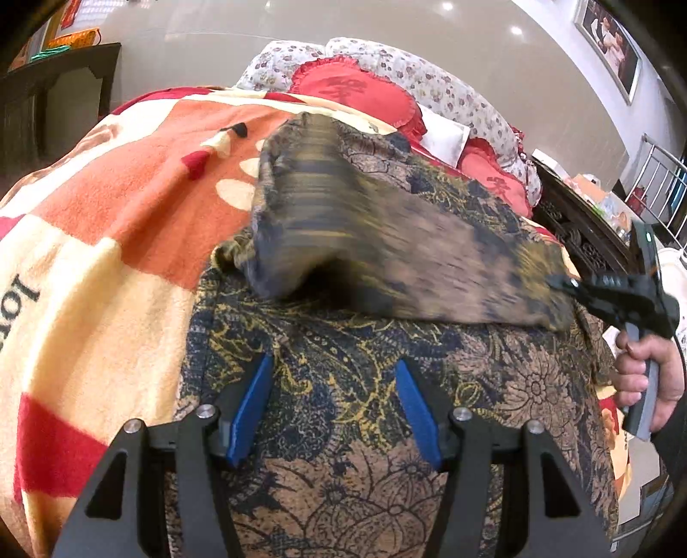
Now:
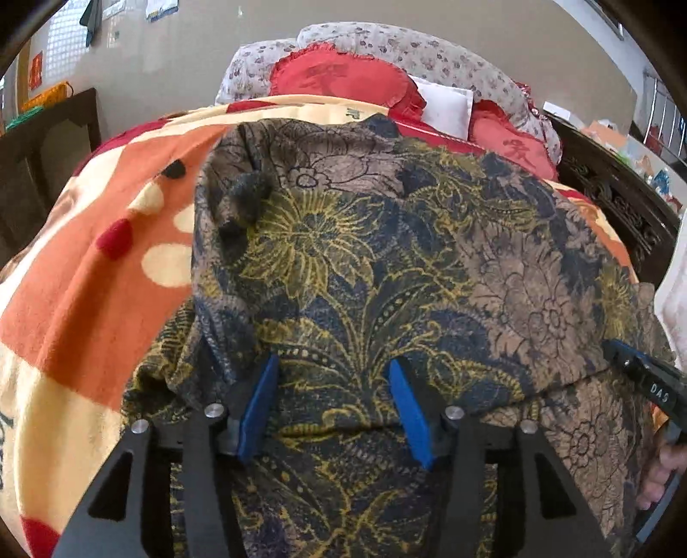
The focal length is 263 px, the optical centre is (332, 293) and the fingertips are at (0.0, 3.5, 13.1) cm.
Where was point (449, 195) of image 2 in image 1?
[442, 200]
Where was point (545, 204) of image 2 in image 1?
[512, 224]
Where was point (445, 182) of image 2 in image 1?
[440, 191]
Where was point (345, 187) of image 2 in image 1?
[371, 176]
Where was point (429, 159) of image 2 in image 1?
[430, 173]
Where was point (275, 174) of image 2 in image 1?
[323, 155]
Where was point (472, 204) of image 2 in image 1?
[457, 210]
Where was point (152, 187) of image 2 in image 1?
[226, 136]
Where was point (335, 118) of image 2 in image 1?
[363, 127]
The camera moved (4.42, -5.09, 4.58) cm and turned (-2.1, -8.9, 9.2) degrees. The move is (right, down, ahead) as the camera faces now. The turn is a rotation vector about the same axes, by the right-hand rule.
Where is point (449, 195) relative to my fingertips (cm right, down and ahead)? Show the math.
Same point in image 1: (442, 200)
Lens distortion: too large to triangulate
Depth ≈ 18.2 cm
Right of the camera ≈ 9.3 cm
Down from the camera ≈ -7.7 cm
Offset = (right, down, depth) - fingertips = (9.3, -7.7, 18.2) - (0.0, 3.5, 13.1) = (9.3, -11.2, 5.1) cm
Between the fingers? no
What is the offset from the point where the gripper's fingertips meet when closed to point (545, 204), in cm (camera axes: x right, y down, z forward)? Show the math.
Same point in image 1: (512, 224)
Lens distortion: too large to triangulate
Depth ≈ 19.1 cm
Right of the camera ≈ 21.7 cm
Down from the camera ≈ -9.0 cm
Offset = (right, down, depth) - fingertips = (21.7, -9.0, 19.1) - (0.0, 3.5, 13.1) = (21.7, -12.5, 6.0) cm
Between the fingers? no
